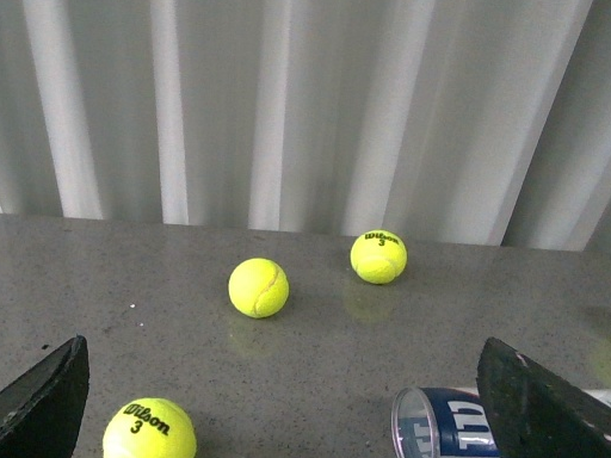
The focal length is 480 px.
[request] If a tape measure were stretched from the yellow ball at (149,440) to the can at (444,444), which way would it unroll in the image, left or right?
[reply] right
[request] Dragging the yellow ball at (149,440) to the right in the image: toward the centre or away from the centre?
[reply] toward the centre
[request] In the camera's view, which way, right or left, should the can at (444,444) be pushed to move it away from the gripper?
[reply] right
